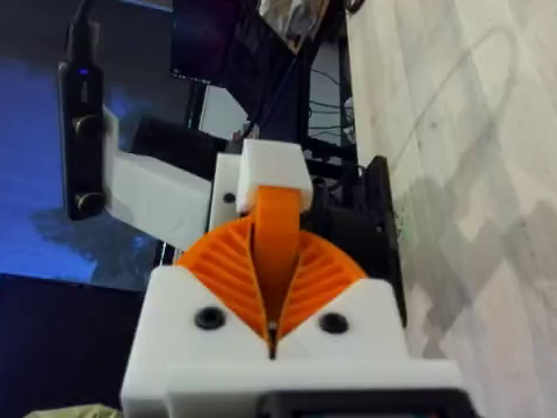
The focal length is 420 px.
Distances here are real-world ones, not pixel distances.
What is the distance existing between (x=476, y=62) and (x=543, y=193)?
14.5cm

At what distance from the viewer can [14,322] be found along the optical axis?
63.40 inches

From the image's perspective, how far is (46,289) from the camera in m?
1.70

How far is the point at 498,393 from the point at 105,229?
2.24m

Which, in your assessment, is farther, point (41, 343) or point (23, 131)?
point (23, 131)

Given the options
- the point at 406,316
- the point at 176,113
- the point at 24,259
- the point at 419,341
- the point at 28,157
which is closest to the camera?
the point at 419,341

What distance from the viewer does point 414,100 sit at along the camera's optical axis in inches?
17.91

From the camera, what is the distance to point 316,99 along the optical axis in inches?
97.26

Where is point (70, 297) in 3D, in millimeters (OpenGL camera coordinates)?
(-859, -367, -1713)

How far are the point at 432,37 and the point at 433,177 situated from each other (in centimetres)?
15.5

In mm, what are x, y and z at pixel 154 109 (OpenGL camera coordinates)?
(-769, 618, -2593)

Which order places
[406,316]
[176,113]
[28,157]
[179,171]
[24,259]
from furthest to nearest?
[176,113], [28,157], [24,259], [406,316], [179,171]

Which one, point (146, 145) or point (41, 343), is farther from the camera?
point (41, 343)

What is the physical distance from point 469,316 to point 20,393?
1.74 meters

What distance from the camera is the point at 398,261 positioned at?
0.43 meters

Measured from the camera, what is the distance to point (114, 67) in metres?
2.62

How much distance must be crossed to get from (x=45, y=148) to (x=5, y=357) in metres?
1.21

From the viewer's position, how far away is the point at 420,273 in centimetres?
38.9

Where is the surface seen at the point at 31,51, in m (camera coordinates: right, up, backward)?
(-1.505, 0.961, -2.501)

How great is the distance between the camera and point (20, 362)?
156.3 centimetres

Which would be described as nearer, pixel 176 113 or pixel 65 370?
pixel 65 370

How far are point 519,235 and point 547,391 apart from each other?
0.10 meters

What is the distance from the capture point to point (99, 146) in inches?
11.98
